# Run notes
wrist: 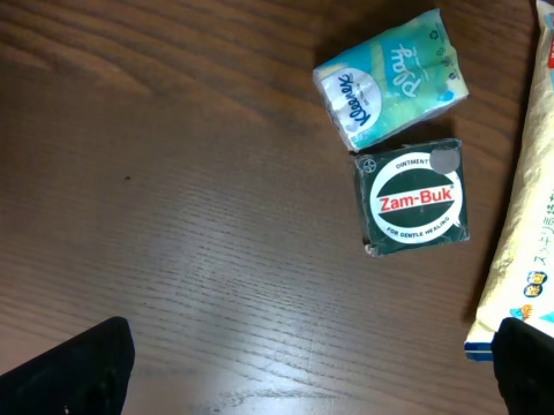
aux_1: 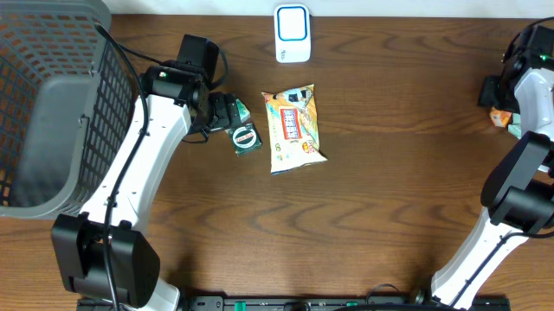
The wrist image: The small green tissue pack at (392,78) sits 19.8cm from the camera.
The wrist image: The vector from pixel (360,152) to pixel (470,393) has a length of 20.1cm.
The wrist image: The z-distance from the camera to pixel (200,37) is 23.1cm.
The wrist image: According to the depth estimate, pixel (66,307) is 27.0cm from the camera.
